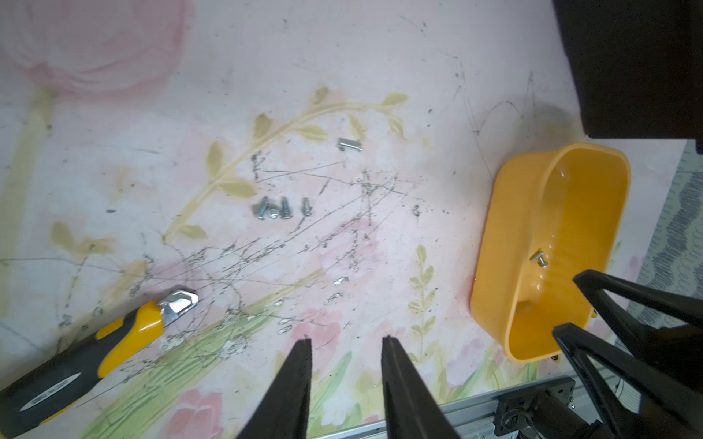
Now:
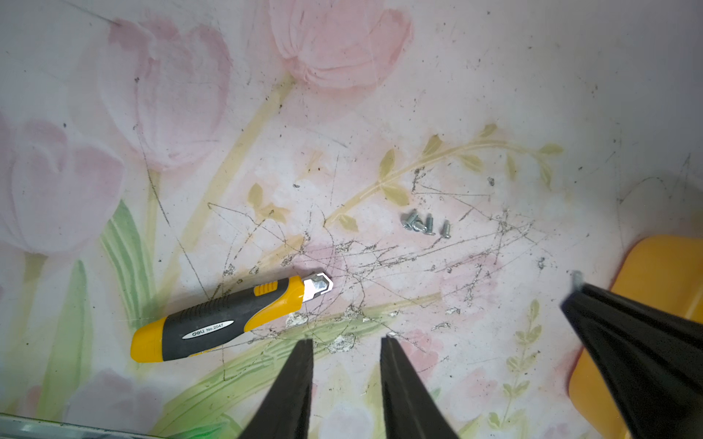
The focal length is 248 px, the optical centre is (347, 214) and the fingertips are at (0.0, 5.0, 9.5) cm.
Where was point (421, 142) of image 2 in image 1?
[247, 126]
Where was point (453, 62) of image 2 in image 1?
[254, 30]
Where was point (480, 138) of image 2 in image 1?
[314, 106]
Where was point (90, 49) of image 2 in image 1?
out of view
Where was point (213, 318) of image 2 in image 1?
[52, 378]
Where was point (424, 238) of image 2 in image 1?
[286, 223]
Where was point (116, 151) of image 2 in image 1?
out of view
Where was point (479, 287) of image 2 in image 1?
[360, 251]
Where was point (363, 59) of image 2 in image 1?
[139, 48]
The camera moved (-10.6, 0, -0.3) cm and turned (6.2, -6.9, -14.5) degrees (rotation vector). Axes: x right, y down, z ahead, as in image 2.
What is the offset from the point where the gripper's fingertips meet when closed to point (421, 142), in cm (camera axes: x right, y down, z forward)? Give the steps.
In image 1: (247, 126)
Lens distortion: small
With the camera's turn undone = (247, 126) rotated by (-6.2, 6.9, 14.5) degrees = (303, 141)
Disparity in x = 303 - 421 = -118 px
Pixels from centre = 303 - 347 = -44 px
Depth = (focal length * move right - pixels from centre * move ahead) / disparity = (248 * (-10.6) - (-44) * (-0.3)) / (-118) = (-2628.8 - 13.2) / (-118) = -2642 / (-118) = 22.4 cm
Right of the camera: about 6.7 cm
Down from the camera: about -6.1 cm
From the fingertips = (right, down, depth) - fingertips = (6.7, -6.1, 22.4) - (0.0, 5.0, 9.5) = (6.7, -11.1, 12.9) cm
Is that point where the fingertips would close? no
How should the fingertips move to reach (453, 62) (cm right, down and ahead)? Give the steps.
In image 1: (254, 30)
Lens distortion: small
With the camera's turn undone = (254, 30) rotated by (-6.2, 6.9, 14.5) degrees = (332, 61)
Disparity in x = 332 - 453 = -121 px
Pixels from centre = 332 - 347 = -15 px
Depth = (focal length * move right - pixels from centre * move ahead) / disparity = (248 * (-10.6) - (-15) * (-0.3)) / (-121) = (-2628.8 - 4.5) / (-121) = -2633.3 / (-121) = 21.8 cm
Right of the camera: about 9.3 cm
Down from the camera: about -12.6 cm
From the fingertips = (right, down, depth) - fingertips = (9.3, -12.6, 21.8) - (0.0, 5.0, 9.5) = (9.3, -17.6, 12.3) cm
Is that point where the fingertips would close? no
